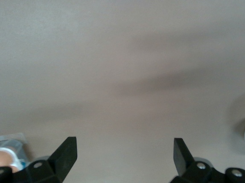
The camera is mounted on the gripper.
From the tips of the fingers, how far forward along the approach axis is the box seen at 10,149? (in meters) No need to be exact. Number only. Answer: 0.18
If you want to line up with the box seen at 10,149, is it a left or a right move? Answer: left
